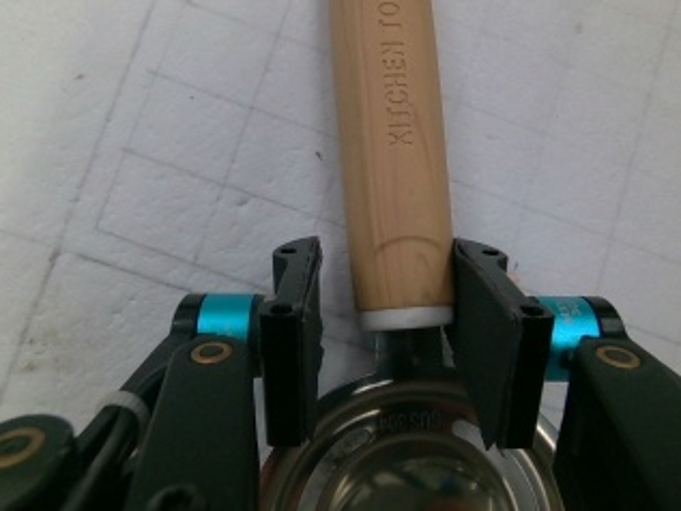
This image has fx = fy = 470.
(1) How far is the wooden handle located at column 394, row 159 from where the picture was taken?
Solution: 4 inches
(2) How far is pixel column 52, row 144 from me, looking through this camera?
Solution: 4 inches
(3) Calculate the distance from the wooden handle located at column 394, row 159 to pixel column 52, row 144.
Solution: 3 inches
(4) Pixel column 488, row 366 and pixel column 460, row 222: which of them is farther from the lens?
Solution: pixel column 460, row 222
(5) How far are pixel column 505, row 168 and pixel column 284, row 69 from each other?
Solution: 2 inches
(6) What distance is pixel column 82, row 82 from the camera at?
Solution: 4 inches
(7) Give the depth of pixel column 505, row 168 relative to the camera.
Solution: 5 inches
